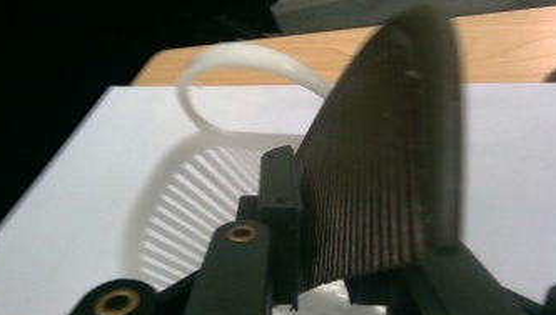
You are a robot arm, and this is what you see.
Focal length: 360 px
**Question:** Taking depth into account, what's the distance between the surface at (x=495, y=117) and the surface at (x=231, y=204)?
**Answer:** around 17.6 centimetres

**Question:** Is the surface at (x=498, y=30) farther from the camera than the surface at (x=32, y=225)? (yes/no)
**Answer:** no

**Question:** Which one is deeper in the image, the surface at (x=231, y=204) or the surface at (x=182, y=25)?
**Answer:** the surface at (x=182, y=25)

